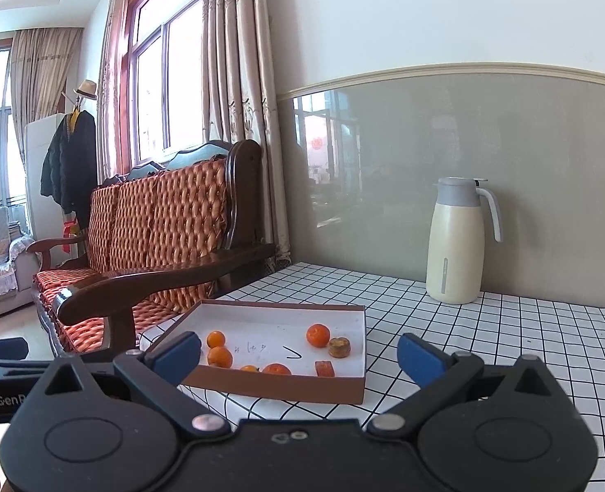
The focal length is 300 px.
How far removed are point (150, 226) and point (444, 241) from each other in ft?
3.641

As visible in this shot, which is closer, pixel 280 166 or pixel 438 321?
pixel 438 321

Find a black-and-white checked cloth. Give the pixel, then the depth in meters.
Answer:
(512, 337), 0.447 meters

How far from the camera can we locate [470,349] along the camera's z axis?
0.439 meters

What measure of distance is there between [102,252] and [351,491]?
75.17 inches

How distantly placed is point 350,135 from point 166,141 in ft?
3.895

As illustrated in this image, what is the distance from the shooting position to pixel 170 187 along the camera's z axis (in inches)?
43.21

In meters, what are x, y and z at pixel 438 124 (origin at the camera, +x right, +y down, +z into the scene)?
(0.339, -0.308, 0.673)

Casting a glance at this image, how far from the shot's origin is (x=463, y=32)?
0.565m

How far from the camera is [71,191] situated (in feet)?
5.957

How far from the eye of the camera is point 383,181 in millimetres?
799

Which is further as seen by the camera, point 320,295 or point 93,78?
point 93,78

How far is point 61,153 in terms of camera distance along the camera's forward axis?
1.764m

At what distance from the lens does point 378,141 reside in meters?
0.782

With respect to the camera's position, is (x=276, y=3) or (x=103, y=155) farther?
(x=103, y=155)

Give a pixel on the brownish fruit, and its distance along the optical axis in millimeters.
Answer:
(339, 348), 457 millimeters

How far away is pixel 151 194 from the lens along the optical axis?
1205 millimetres

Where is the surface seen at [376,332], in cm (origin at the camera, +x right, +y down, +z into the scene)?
(13.5, 15.6, 53.3)

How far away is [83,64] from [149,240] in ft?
9.776
